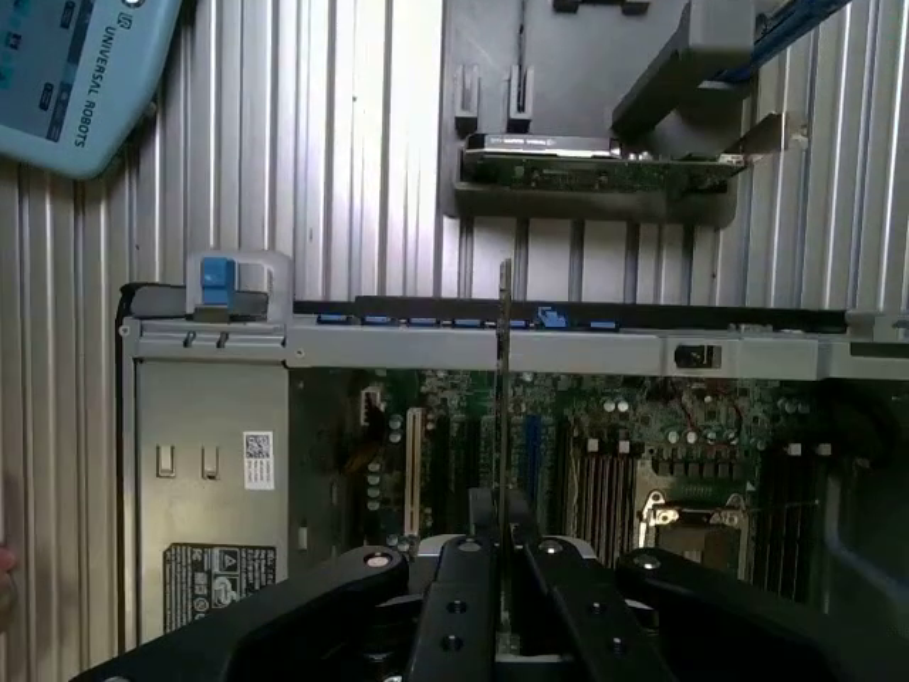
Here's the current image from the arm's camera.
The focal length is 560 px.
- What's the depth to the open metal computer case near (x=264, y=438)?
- approx. 24.2 cm
